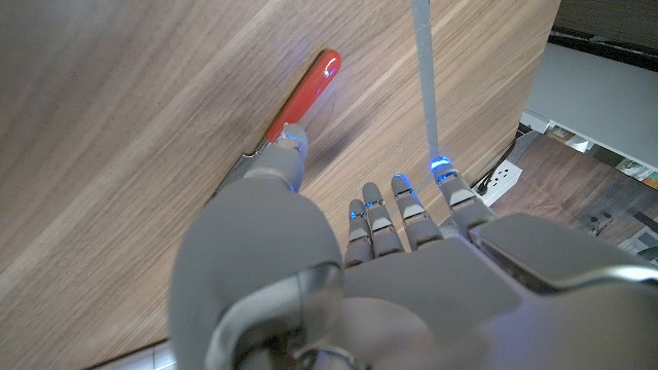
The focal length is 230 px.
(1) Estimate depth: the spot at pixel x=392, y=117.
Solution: About 10.9 in.
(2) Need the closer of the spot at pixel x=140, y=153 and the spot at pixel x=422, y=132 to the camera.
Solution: The spot at pixel x=140, y=153.
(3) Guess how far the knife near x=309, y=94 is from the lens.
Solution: About 7.5 in.
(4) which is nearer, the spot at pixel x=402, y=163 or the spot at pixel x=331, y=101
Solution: The spot at pixel x=331, y=101.
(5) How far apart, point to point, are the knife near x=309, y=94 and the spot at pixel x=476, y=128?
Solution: About 14.0 in.
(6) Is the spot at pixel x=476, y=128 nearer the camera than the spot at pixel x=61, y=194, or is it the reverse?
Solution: The spot at pixel x=61, y=194.
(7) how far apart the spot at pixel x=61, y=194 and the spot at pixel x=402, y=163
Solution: About 14.1 in.
